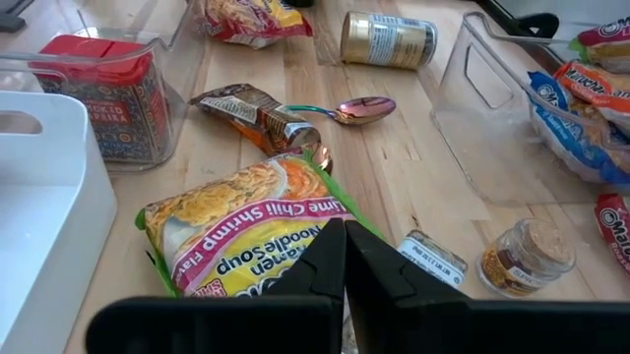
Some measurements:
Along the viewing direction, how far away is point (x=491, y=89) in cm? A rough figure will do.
26 cm
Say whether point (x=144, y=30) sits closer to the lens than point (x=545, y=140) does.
no
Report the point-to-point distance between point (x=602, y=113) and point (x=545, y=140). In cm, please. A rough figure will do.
5 cm
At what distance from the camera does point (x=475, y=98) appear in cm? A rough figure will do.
28 cm
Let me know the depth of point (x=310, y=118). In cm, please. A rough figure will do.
34 cm
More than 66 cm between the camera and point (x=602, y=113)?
no
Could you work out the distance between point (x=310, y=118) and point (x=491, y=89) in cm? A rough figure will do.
17 cm
